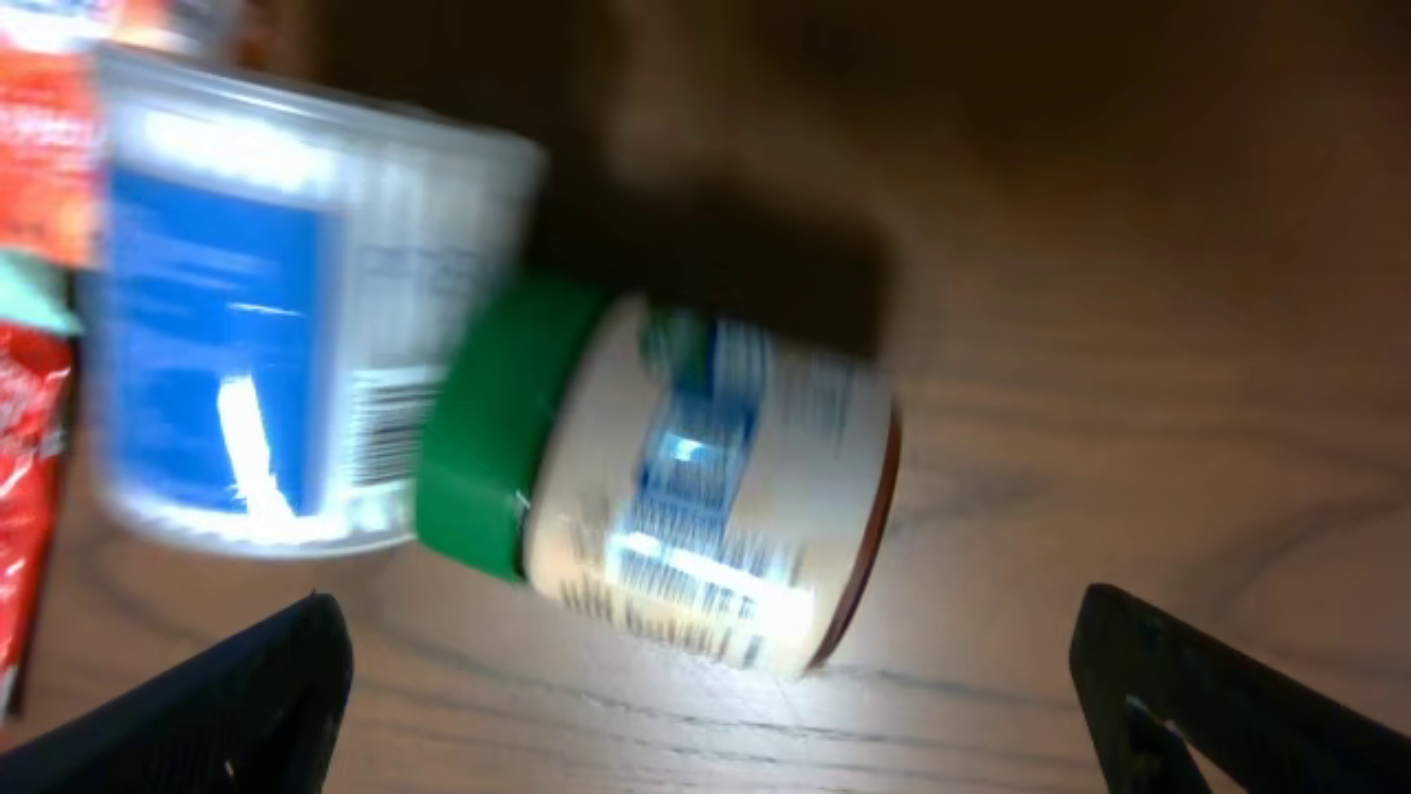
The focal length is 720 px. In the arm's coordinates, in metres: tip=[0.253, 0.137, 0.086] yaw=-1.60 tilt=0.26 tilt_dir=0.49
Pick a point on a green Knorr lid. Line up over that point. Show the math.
Green Knorr lid: at (525, 340)
Spot straight below the gripper: (718, 569)
Error right in the picture ≈ -0.036 m
Error up in the picture ≈ 0.036 m
Picture right, in the arm's axes = (cos(yaw), sin(yaw)) = (cos(-1.60), sin(-1.60)) = (-0.029, -1.000)
Picture up, in the arm's axes = (-sin(yaw), cos(yaw)) = (1.000, -0.029)
Move = error right * picture right + error up * picture up = -0.036 * (-0.029, -1.000) + 0.036 * (1.000, -0.029) = (0.037, 0.035) m
Target = tip + move = (0.253, 0.137) + (0.037, 0.035) = (0.290, 0.172) m
Distance to move = sqrt(0.037^2 + 0.035^2) = 0.051 m
Lined up before the move (within 0.02 m)? 0.051 >= 0.02, so no
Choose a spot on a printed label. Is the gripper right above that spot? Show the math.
Printed label: at (713, 466)
Spot straight below the gripper: (718, 569)
Error right in the picture ≈ -0.001 m
Error up in the picture ≈ 0.017 m
Picture right, in the arm's axes = (cos(yaw), sin(yaw)) = (cos(-1.60), sin(-1.60)) = (-0.029, -1.000)
Picture up, in the arm's axes = (-sin(yaw), cos(yaw)) = (1.000, -0.029)
Move = error right * picture right + error up * picture up = -0.001 * (-0.029, -1.000) + 0.017 * (1.000, -0.029) = (0.017, 0.001) m
Target = tip + move = (0.253, 0.137) + (0.017, 0.001) = (0.270, 0.138) m
Distance to move = sqrt(0.017^2 + 0.001^2) = 0.017 m
Lined up (within 0.02 m)? 0.017 < 0.02, so yes
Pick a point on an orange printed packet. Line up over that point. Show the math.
Orange printed packet: at (56, 80)
Spot straight below the gripper: (718, 569)
Error right in the picture ≈ -0.155 m
Error up in the picture ≈ 0.090 m
Picture right, in the arm's axes = (cos(yaw), sin(yaw)) = (cos(-1.60), sin(-1.60)) = (-0.029, -1.000)
Picture up, in the arm's axes = (-sin(yaw), cos(yaw)) = (1.000, -0.029)
Move = error right * picture right + error up * picture up = -0.155 * (-0.029, -1.000) + 0.090 * (1.000, -0.029) = (0.094, 0.152) m
Target = tip + move = (0.253, 0.137) + (0.094, 0.152) = (0.347, 0.289) m
Distance to move = sqrt(0.094^2 + 0.152^2) = 0.179 m
Lined up before the move (within 0.02 m)? 0.179 >= 0.02, so no
